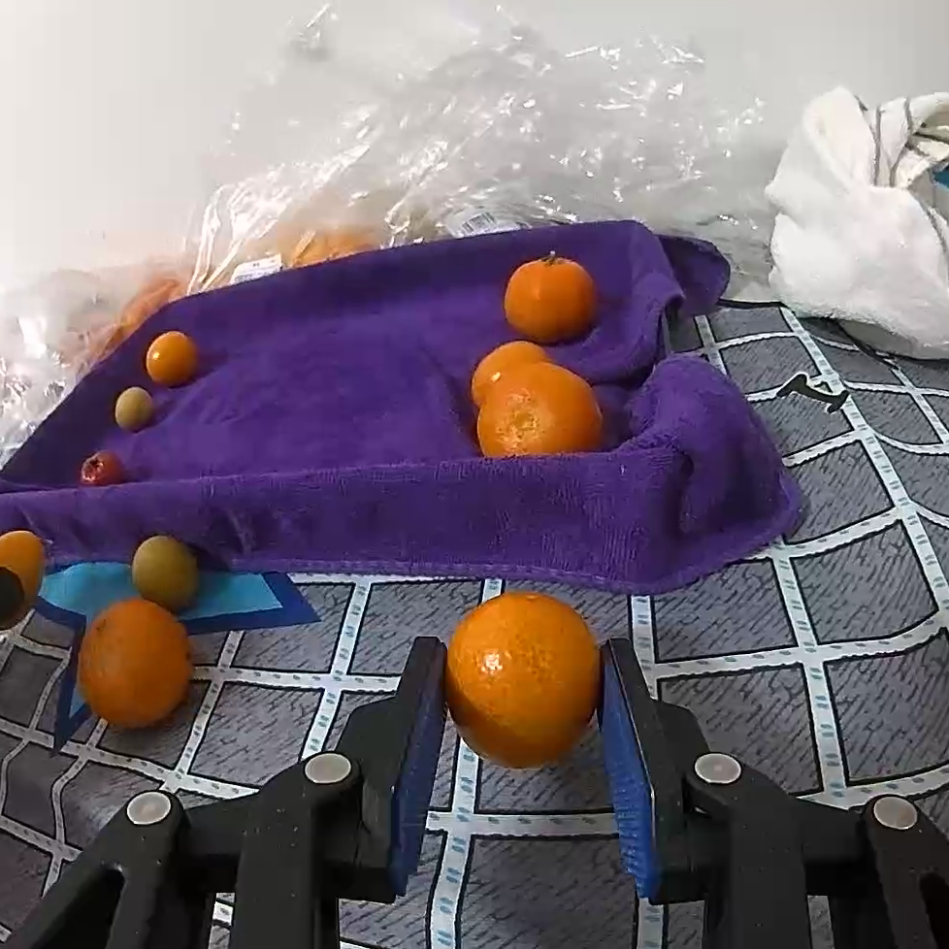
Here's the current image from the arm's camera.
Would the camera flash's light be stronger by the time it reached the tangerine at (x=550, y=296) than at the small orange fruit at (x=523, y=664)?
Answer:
no
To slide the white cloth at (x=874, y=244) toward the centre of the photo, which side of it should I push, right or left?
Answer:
right
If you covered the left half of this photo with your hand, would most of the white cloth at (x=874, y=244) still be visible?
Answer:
yes
